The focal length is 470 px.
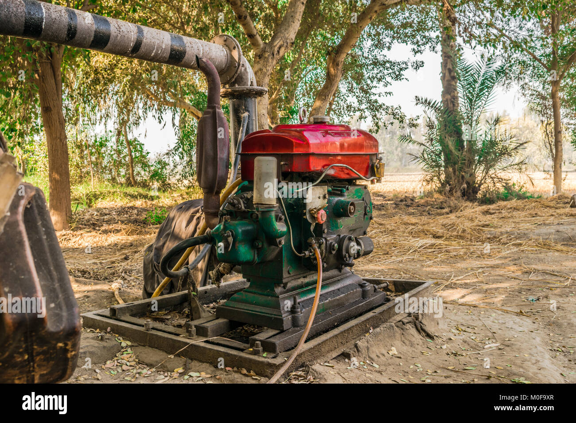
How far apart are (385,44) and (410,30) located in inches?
27.4

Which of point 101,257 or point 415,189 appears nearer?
point 101,257

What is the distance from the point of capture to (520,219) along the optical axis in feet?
26.5

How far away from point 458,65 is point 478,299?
7825 mm

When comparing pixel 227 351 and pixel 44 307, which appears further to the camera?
pixel 227 351

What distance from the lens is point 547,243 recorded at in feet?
20.9

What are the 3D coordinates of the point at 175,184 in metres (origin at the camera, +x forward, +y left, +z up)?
(13.38, 3.18, 0.76)

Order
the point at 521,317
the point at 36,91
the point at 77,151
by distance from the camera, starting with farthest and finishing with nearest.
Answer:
1. the point at 77,151
2. the point at 36,91
3. the point at 521,317

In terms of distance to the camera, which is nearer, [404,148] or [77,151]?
[77,151]

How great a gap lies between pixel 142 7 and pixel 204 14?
1.09 meters

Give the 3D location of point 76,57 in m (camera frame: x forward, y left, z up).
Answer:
(8.27, 3.70, 2.70)

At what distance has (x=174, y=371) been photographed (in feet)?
8.18

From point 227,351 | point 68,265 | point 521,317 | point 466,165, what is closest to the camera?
point 227,351

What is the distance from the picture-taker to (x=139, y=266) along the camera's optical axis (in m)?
5.68

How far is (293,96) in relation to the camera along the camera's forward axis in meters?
10.5

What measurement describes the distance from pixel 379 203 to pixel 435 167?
5.12 ft

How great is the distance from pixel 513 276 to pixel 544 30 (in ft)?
35.5

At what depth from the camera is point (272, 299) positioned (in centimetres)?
272

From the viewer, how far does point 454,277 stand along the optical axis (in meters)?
5.02

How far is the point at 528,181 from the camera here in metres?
18.4

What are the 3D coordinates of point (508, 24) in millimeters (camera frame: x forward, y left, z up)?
(10766, -5038, 4260)

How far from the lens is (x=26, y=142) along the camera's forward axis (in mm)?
10773

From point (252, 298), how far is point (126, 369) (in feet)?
2.57
